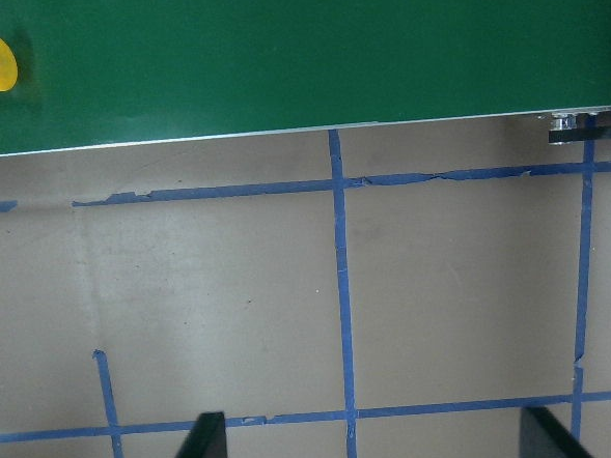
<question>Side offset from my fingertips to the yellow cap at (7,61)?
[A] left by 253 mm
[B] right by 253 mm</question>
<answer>A</answer>
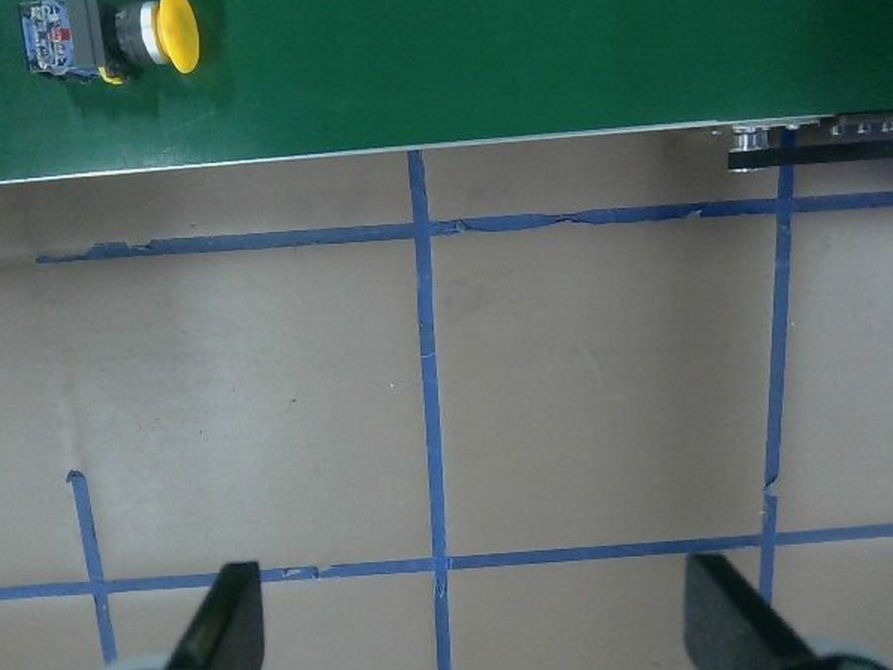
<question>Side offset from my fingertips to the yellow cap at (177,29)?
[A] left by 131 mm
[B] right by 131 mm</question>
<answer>A</answer>
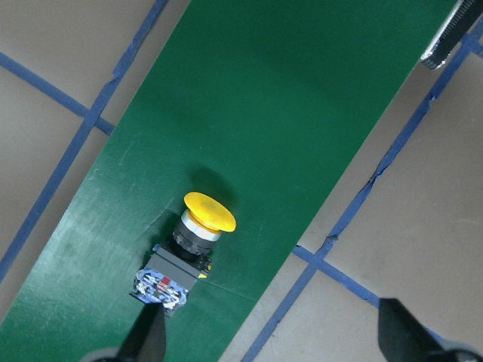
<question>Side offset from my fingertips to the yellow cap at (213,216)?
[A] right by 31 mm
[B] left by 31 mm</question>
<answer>B</answer>
